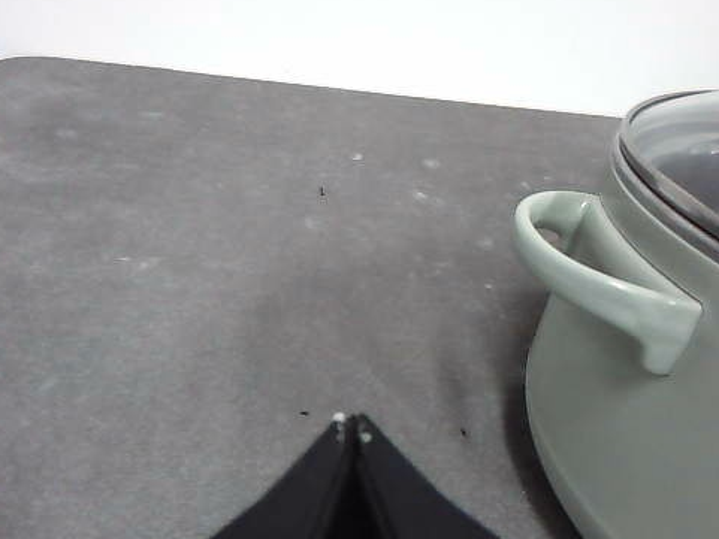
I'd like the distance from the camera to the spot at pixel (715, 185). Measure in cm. It's roughly 30.4 cm from the lens.
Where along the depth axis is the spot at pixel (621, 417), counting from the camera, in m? Maybe 0.212 m.
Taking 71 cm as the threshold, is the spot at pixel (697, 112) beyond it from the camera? nope
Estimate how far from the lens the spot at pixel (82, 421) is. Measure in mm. Roughly 281 mm.
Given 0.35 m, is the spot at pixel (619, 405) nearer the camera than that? yep
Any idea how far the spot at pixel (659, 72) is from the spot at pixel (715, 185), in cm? About 52.3 cm.
